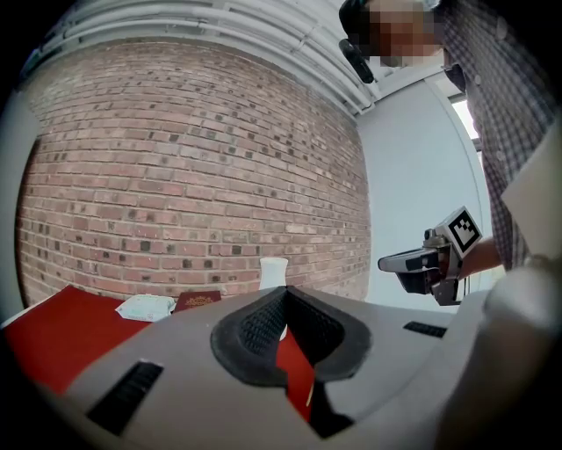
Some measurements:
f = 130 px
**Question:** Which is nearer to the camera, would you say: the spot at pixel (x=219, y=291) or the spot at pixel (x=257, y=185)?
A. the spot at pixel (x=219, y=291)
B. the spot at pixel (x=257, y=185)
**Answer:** A. the spot at pixel (x=219, y=291)

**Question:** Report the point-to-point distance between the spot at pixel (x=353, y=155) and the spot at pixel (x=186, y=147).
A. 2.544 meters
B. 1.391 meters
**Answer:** B. 1.391 meters

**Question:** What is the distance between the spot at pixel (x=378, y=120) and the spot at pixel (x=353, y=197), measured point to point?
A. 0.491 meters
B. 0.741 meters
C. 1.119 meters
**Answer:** C. 1.119 meters

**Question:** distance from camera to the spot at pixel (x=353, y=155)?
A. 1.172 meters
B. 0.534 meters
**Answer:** A. 1.172 meters

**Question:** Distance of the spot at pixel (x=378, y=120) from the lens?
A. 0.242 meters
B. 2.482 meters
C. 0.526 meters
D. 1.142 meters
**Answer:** D. 1.142 meters

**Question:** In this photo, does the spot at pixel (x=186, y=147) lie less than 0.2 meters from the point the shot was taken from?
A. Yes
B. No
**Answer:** B. No

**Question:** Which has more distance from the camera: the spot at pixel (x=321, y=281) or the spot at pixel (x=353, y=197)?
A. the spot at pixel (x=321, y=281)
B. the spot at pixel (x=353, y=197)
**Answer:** B. the spot at pixel (x=353, y=197)

